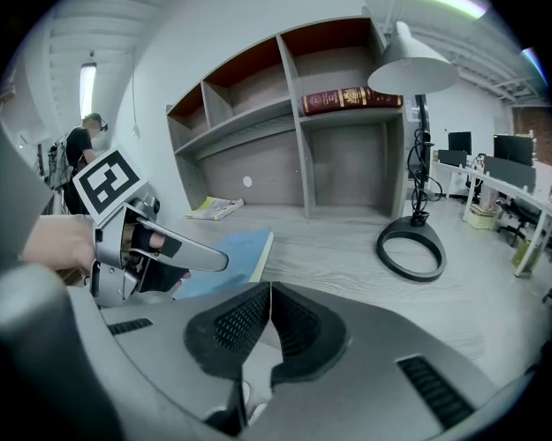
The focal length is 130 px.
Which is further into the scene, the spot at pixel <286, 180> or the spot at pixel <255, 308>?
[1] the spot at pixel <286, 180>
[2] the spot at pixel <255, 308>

[1] the spot at pixel <286, 180>

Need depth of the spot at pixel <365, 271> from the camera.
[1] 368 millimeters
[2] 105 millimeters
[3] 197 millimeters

[3] 197 millimeters

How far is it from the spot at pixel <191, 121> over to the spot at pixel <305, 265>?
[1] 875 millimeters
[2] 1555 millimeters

[1] 875 millimeters

